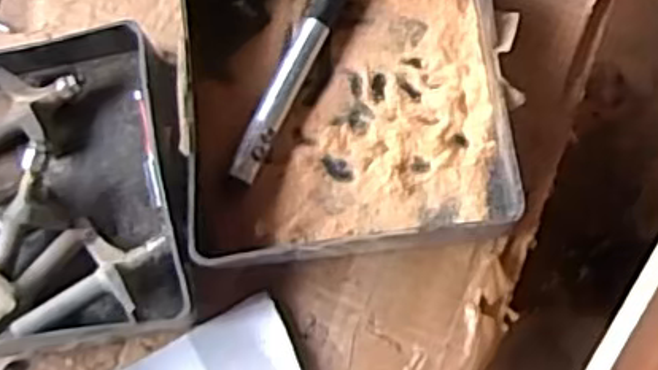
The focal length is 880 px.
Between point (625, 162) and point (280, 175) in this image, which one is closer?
point (280, 175)

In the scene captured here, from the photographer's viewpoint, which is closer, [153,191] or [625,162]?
[153,191]

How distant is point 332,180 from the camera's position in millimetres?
481

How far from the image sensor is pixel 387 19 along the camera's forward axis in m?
0.50

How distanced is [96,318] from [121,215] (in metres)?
0.06

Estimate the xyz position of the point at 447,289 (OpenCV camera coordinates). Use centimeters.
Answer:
(6.3, 5.6, 47.2)

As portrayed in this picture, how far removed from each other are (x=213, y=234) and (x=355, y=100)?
0.11m

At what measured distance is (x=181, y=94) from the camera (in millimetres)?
451

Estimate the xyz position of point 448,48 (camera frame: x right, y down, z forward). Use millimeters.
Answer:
(68, -77, 494)

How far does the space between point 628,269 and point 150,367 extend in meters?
0.84

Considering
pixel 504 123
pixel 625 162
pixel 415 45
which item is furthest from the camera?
pixel 625 162

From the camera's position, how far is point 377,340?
46.7 cm

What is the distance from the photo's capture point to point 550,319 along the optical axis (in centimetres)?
116.9

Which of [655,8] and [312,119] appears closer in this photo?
[312,119]

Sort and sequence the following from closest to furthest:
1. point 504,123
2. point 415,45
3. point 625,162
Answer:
point 504,123
point 415,45
point 625,162

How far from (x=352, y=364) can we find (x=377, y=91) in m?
0.15

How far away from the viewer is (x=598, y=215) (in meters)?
1.20

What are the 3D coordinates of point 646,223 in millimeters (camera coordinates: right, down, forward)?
(422, 50, 1177)

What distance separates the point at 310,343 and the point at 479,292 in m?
0.09

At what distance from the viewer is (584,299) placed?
1.16 m

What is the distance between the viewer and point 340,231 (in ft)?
1.56

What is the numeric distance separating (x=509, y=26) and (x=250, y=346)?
216 mm

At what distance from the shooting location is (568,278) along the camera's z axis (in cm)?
118.2
